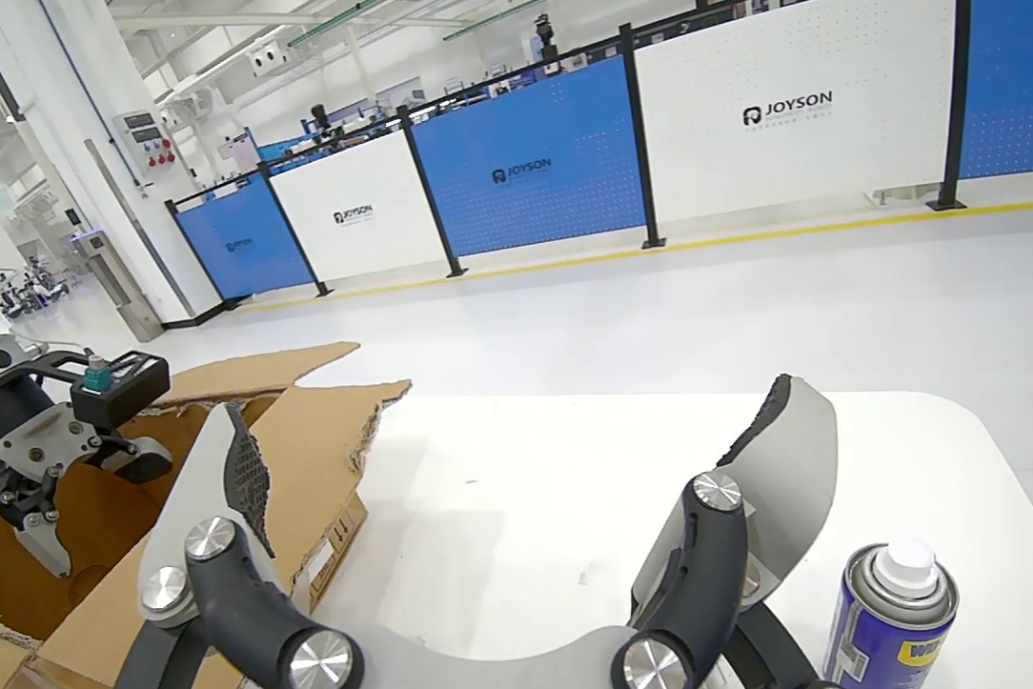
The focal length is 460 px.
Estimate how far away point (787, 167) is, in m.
2.291
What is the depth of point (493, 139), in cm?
278.2
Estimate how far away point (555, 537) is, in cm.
38.4
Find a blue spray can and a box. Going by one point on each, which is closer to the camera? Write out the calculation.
Blue spray can: at (886, 631), depth ≈ 18.4 cm
Box: at (303, 442), depth ≈ 31.2 cm
Depths: 18.4 < 31.2
Closer: blue spray can
